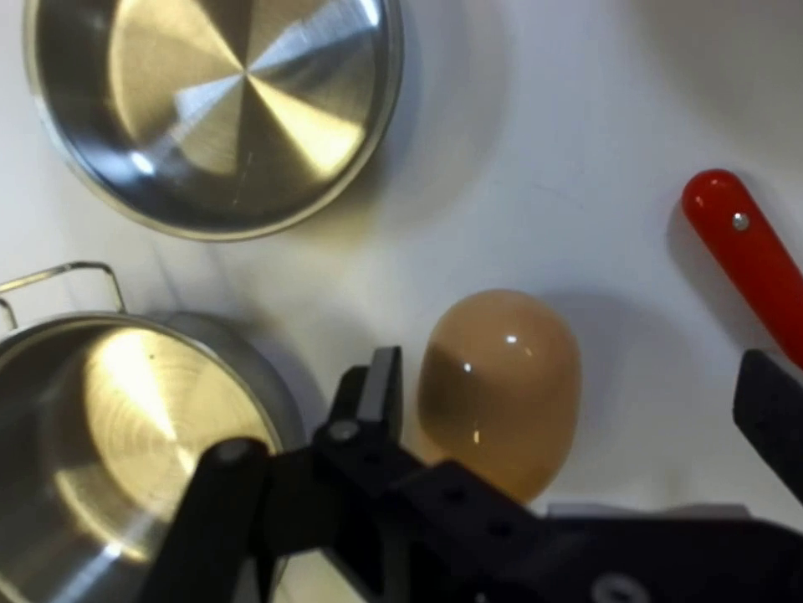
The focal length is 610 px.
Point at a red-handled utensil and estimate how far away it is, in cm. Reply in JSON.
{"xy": [786, 293], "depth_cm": 17.0}
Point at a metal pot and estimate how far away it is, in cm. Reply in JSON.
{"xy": [107, 451], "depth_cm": 21.0}
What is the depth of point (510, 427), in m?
0.161
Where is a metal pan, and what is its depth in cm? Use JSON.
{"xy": [217, 108], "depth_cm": 18.8}
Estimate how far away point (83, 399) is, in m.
0.207
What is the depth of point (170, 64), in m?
0.186
